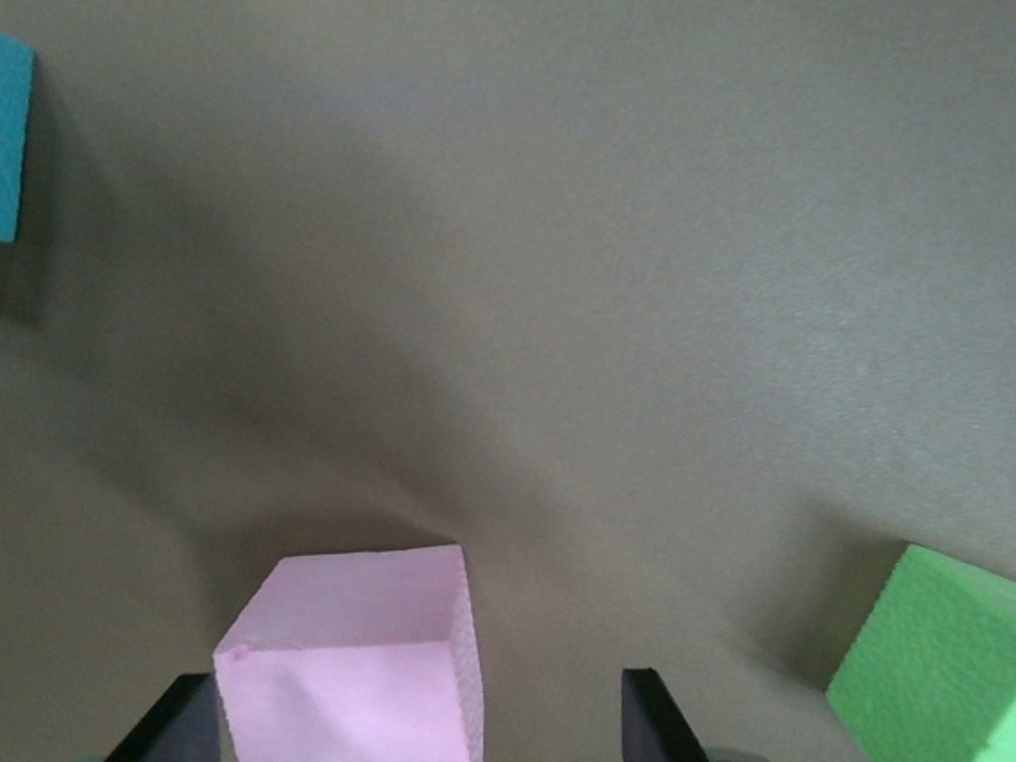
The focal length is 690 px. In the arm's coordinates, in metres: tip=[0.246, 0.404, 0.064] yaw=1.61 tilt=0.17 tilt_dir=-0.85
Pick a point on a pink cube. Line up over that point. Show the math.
Pink cube: pixel (361, 693)
Going straight down, the gripper lands at: (426, 660)
Error right in the image ≈ -0.017 m
Error up in the image ≈ -0.010 m
Image right, in the arm's axes = (cos(yaw), sin(yaw)) = (cos(1.61), sin(1.61)) = (-0.039, 0.999)
Image up, in the arm's axes = (-sin(yaw), cos(yaw)) = (-0.999, -0.039)
Move = error right × image right + error up × image up = -0.017 × (-0.039, 0.999) + (-0.010) × (-0.999, -0.039) = (0.011, -0.017) m
Goal = tip + move = (0.246, 0.404) + (0.011, -0.017) = (0.257, 0.387) m
Length of the move = √(0.011² + (-0.017)²) = 0.02025 m
Lined up before the move (within 0.02 m)? 0.02025 ≥ 0.02, so no
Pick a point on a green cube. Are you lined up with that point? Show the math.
Green cube: pixel (940, 693)
Going straight down, the gripper lands at: (426, 660)
Error right in the image ≈ 0.132 m
Error up in the image ≈ -0.013 m
Image right, in the arm's axes = (cos(yaw), sin(yaw)) = (cos(1.61), sin(1.61)) = (-0.039, 0.999)
Image up, in the arm's axes = (-sin(yaw), cos(yaw)) = (-0.999, -0.039)
Move = error right × image right + error up × image up = 0.132 × (-0.039, 0.999) + (-0.013) × (-0.999, -0.039) = (0.008, 0.132) m
Goal = tip + move = (0.246, 0.404) + (0.008, 0.132) = (0.254, 0.536) m
Length of the move = √(0.008² + 0.132²) = 0.132 m
Lined up (within 0.02 m)? 0.132 ≥ 0.02, so no
